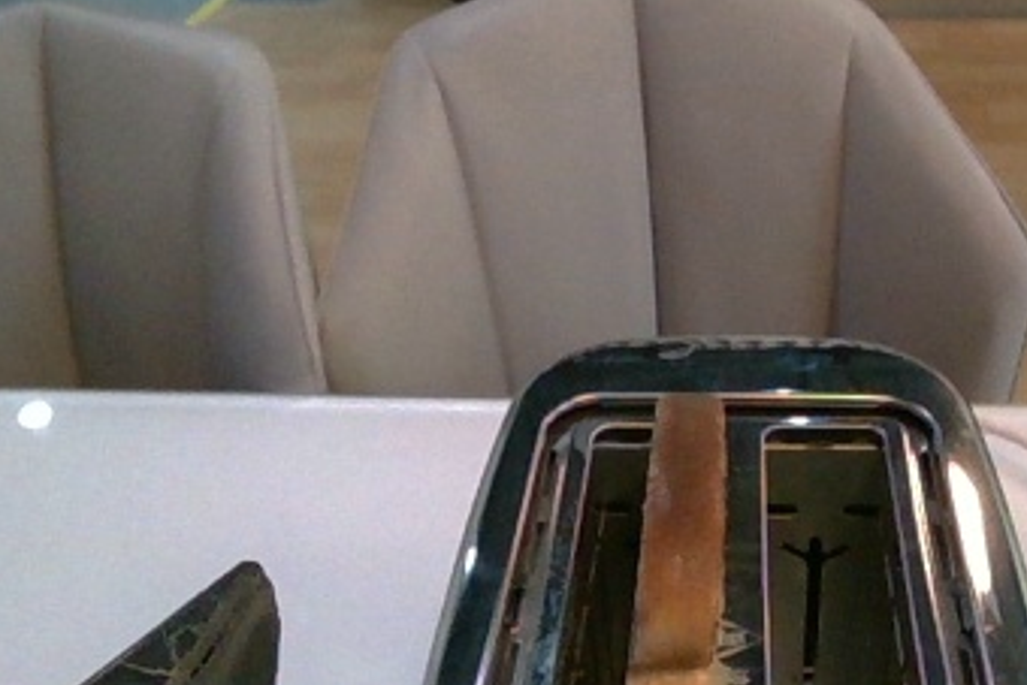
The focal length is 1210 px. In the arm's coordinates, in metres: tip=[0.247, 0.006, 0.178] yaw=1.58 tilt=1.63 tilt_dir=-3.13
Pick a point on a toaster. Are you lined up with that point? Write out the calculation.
Toaster: at (747, 665)
Going straight down, the gripper lands: below the image
Offset right in the image ≈ 0.007 m
Offset up in the image ≈ 0.154 m
Image right, in the arm's axes = (cos(yaw), sin(yaw)) = (cos(1.58), sin(1.58)) = (-0.009, 1.000)
Image up, in the arm's axes = (-sin(yaw), cos(yaw)) = (-1.000, -0.009)
Move = offset right · image right + offset up · image up = 0.007 · (-0.009, 1.000) + 0.154 · (-1.000, -0.009) = (-0.154, 0.006) m
New position = tip + move = (0.247, 0.006) + (-0.154, 0.006) = (0.093, 0.012) m
Distance to move = √((-0.154)² + 0.006²) = 0.154 m
Lined up (within 0.02 m)? 0.154 ≥ 0.02, so no
